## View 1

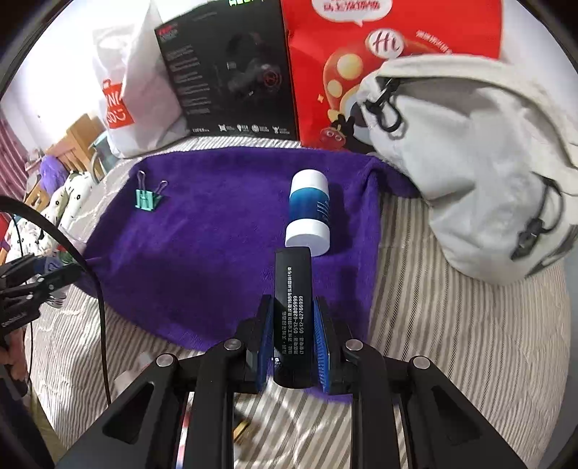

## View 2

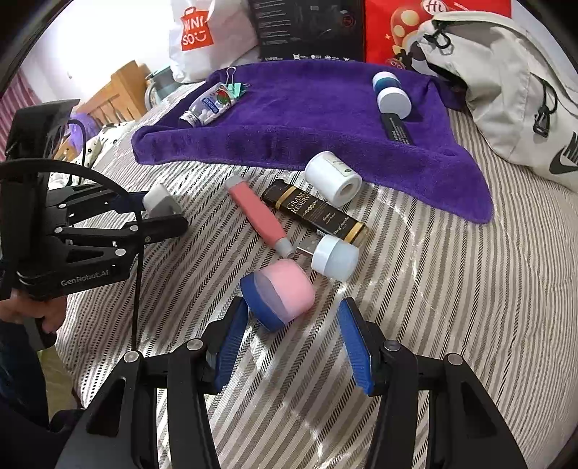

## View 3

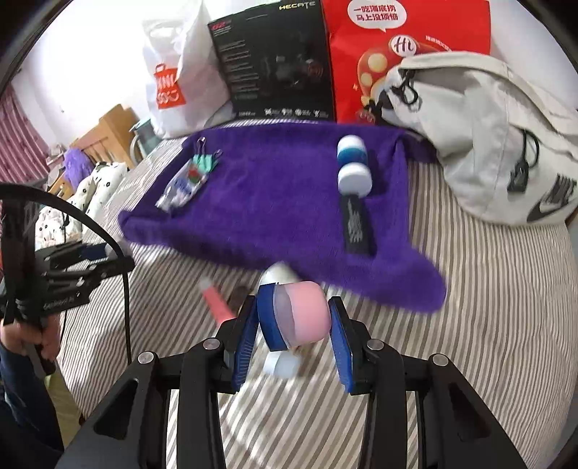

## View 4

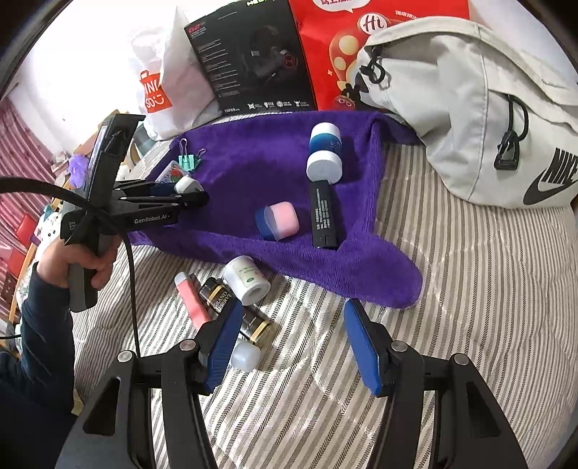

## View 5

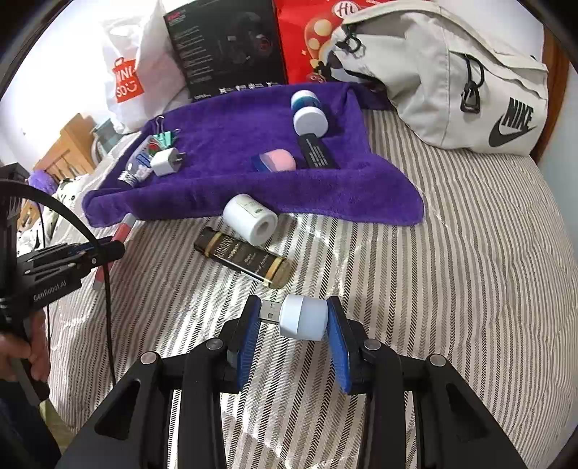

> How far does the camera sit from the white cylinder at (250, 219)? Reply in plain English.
The white cylinder at (250, 219) sits about 14.9 cm away.
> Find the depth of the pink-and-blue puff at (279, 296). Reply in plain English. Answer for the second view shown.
Depth: 11.2 cm.
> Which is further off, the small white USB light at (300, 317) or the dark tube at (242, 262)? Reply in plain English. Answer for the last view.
Probably the dark tube.
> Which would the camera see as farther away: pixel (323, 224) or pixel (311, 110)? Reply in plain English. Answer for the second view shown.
Pixel (311, 110).
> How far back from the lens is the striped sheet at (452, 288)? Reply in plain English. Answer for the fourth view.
The camera is 14.5 cm from the striped sheet at (452, 288).
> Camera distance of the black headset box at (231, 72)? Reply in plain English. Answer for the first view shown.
22.2 cm.
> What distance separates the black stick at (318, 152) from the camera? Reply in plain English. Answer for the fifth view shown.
Looks like 19.4 cm.
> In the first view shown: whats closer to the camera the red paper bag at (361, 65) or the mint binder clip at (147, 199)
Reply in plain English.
the red paper bag
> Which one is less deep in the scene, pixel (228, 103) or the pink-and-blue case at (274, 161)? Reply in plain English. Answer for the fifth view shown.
The pink-and-blue case at (274, 161) is in front.
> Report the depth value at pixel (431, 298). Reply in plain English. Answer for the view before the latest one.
Looks like 14.7 cm.
